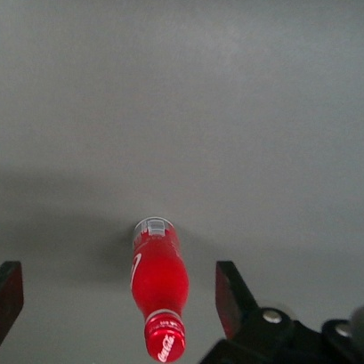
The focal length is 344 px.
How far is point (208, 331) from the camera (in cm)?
42.8
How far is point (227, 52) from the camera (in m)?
0.378
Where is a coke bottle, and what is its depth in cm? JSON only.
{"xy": [158, 293], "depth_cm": 26.9}
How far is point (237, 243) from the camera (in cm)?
41.1
